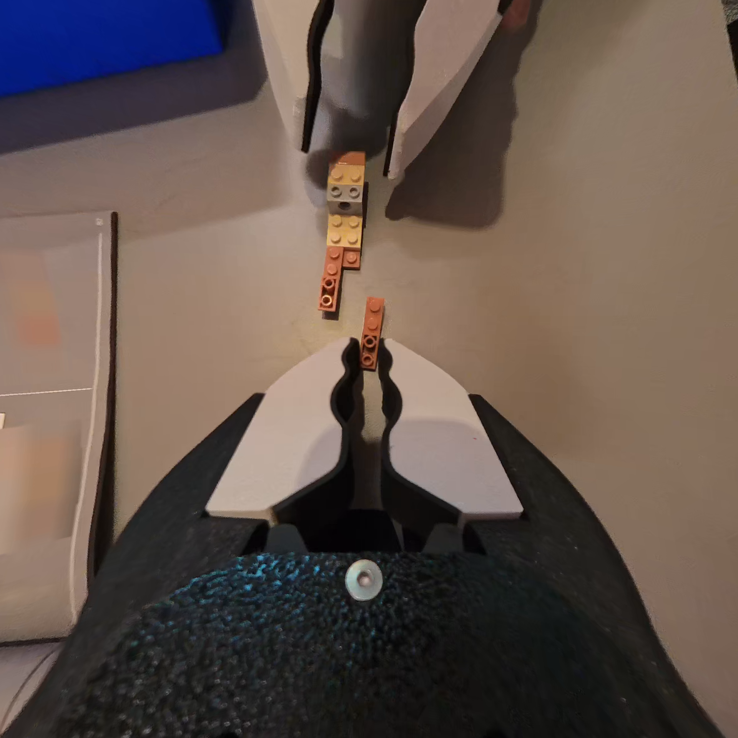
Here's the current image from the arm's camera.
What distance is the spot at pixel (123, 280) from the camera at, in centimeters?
14.9 centimeters or so.
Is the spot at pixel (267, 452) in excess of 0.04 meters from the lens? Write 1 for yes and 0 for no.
1
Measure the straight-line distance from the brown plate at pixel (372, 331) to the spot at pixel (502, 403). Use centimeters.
Just about 6.9 centimeters.
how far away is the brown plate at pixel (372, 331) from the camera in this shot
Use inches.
The camera is 5.6 inches from the brown plate at pixel (372, 331).
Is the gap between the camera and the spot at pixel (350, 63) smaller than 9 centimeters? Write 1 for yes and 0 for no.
0
